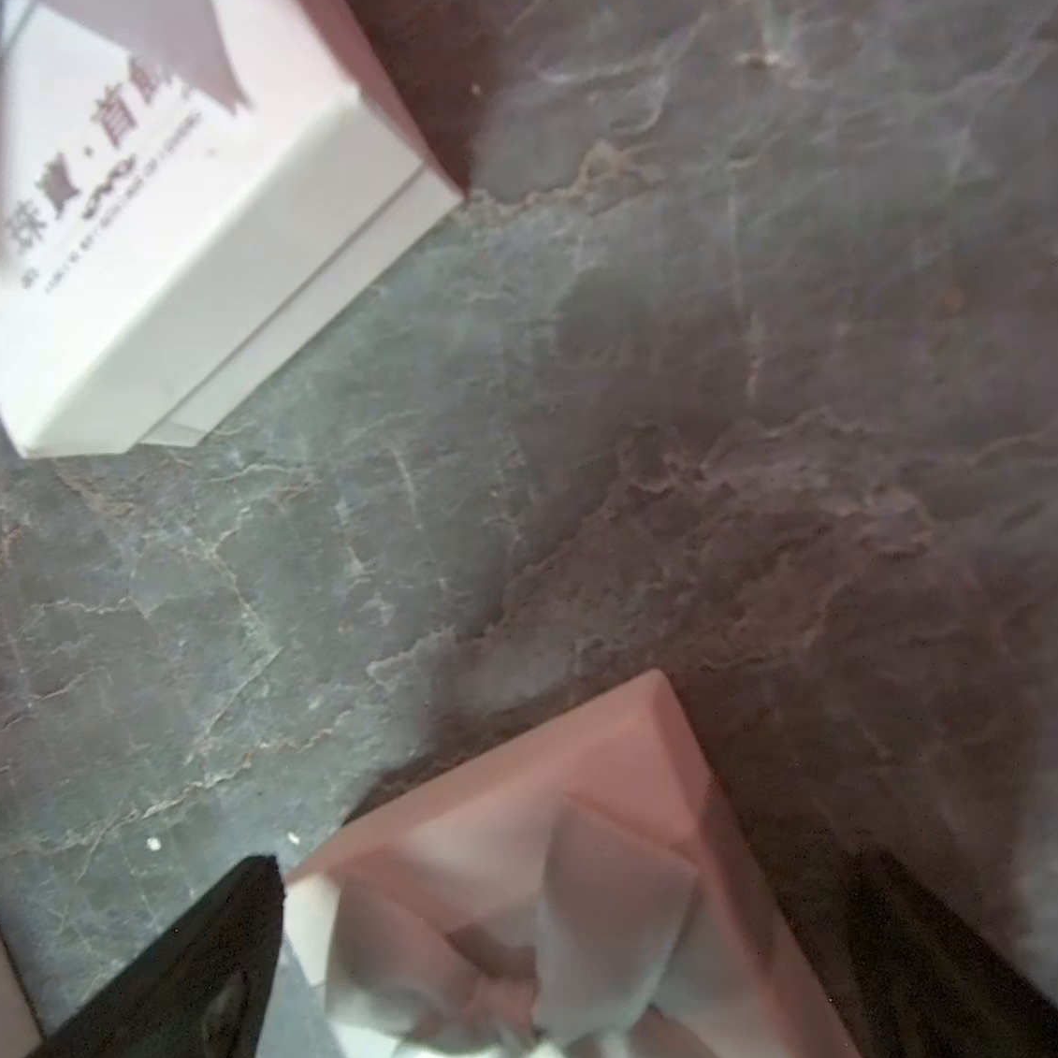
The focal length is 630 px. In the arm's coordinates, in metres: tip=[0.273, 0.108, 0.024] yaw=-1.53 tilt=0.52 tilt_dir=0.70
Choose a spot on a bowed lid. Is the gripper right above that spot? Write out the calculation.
Bowed lid: at (490, 843)
Spot straight below the gripper: (555, 898)
Gap right in the picture ≈ -0.008 m
Gap up in the picture ≈ 0.010 m
Picture right, in the arm's axes = (cos(yaw), sin(yaw)) = (cos(-1.53), sin(-1.53)) = (0.041, -0.999)
Picture up, in the arm's axes = (-sin(yaw), cos(yaw)) = (0.999, 0.041)
Move = gap right * picture right + gap up * picture up = -0.008 * (0.041, -0.999) + 0.010 * (0.999, 0.041) = (0.010, 0.008) m
New position = tip + move = (0.273, 0.108) + (0.010, 0.008) = (0.283, 0.116) m
Length of the move = sqrt(0.010^2 + 0.008^2) = 0.013 m
Lined up (within 0.02 m)? 0.013 < 0.02, so yes
